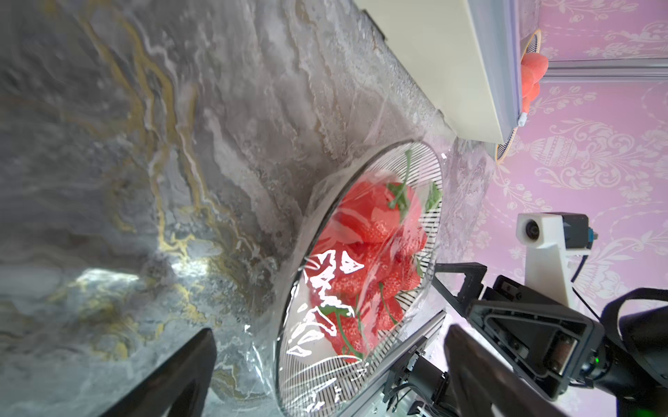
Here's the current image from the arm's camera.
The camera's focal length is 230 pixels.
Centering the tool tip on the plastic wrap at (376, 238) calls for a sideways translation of 3 centimeters right.
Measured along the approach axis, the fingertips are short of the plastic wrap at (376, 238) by 6 centimeters.
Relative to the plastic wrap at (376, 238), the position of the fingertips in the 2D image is lower.
